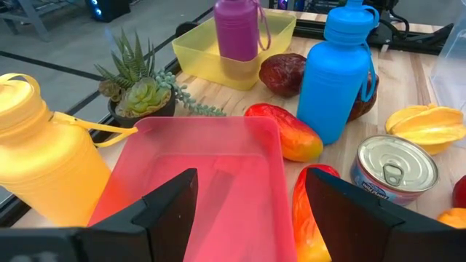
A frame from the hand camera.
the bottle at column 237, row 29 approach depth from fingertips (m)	0.327
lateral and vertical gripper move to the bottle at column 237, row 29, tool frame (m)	left: 0.007, then up: 0.084
